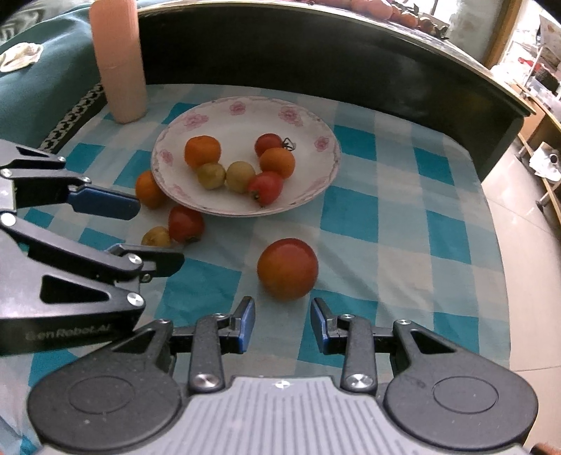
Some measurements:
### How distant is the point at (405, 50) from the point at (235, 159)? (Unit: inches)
roughly 9.5 in

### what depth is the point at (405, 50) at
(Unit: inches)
Close to 8.6 in.

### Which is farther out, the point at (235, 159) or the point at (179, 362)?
The point at (235, 159) is the more distant one.

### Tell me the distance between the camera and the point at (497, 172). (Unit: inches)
I'd say 33.3 in.

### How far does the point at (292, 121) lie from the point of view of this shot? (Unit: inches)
Its depth is about 10.3 in.

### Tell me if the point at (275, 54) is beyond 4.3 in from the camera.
Yes

